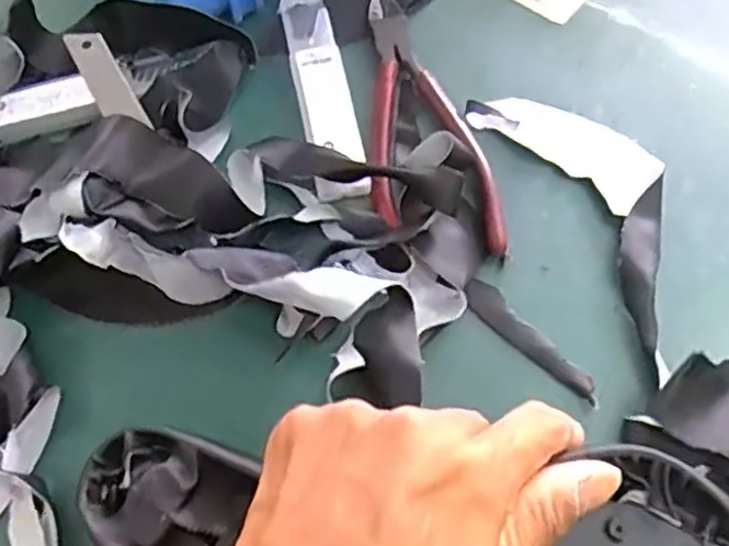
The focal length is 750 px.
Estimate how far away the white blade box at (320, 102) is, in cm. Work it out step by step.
Opposite edges: (303, 4), (346, 197)
Real size ≈ 9.7 cm
Size in pixels = √((346 − 303)² + (197 − 4)²) = 198 px
Distance from the camera = focal length × real size ÷ size in pixels = 750 × 9.7 ÷ 198 = 36.7 cm
